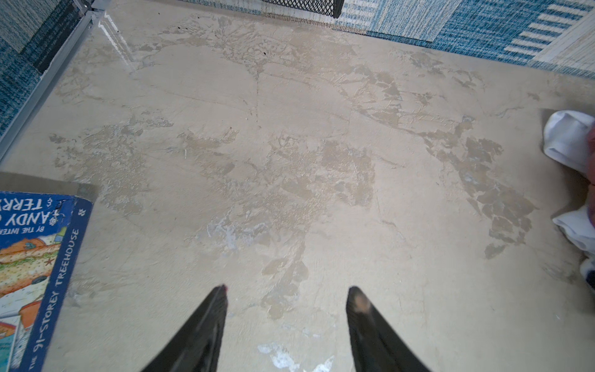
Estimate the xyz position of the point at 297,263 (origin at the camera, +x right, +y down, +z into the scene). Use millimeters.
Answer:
(12, 85, 226)

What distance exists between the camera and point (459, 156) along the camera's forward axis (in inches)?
11.87

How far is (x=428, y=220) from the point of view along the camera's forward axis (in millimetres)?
260

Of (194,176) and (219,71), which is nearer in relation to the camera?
(194,176)

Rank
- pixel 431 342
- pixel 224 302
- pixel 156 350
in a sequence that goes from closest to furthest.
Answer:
pixel 224 302
pixel 156 350
pixel 431 342

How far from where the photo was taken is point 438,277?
0.237 m

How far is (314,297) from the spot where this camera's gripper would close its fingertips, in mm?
140

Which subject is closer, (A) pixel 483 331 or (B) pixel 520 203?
(A) pixel 483 331

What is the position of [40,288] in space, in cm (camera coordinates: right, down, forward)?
(-20.6, 8.6, 17.5)

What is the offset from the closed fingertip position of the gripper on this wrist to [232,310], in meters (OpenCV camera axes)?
(-0.051, 0.069, 0.110)

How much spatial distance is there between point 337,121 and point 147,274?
284mm

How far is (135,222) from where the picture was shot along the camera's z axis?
0.224 m

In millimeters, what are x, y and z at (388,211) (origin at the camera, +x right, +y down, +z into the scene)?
(128, 37, 259)

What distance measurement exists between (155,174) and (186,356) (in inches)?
8.99

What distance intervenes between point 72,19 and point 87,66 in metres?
0.176

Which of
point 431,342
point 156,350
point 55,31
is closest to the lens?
point 156,350

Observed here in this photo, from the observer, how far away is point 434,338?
215mm

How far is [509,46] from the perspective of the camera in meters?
0.402

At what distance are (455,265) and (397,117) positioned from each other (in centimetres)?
19.8

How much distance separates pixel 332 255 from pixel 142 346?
0.196 m

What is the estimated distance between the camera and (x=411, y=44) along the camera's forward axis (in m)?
0.411

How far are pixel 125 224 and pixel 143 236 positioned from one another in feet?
0.081

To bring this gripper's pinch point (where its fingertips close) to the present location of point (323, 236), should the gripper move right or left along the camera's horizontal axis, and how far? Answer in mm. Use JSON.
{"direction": "right", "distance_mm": 43}

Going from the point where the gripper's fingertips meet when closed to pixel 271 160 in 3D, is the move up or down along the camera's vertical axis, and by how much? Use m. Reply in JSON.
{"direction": "up", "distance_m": 0.073}

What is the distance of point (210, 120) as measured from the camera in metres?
0.278

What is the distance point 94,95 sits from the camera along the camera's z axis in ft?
0.898

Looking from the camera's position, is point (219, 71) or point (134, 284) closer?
point (134, 284)
